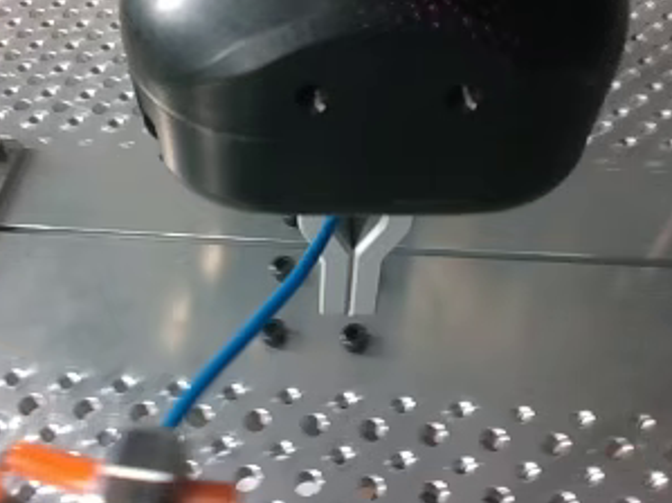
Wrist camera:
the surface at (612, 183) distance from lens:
30.6 cm
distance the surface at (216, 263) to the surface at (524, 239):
12.6 cm
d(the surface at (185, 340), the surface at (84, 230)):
7.4 cm
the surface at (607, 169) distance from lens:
31.1 cm
